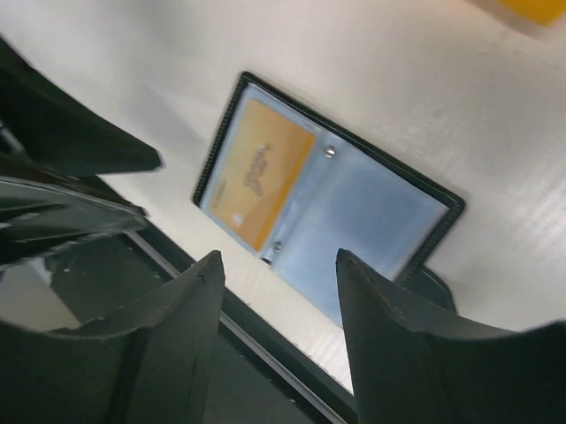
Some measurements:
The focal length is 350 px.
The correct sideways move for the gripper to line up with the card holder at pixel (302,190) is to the right.
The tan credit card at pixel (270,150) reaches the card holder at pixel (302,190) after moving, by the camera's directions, 0.8in right, 1.0in down and 0.3in back.
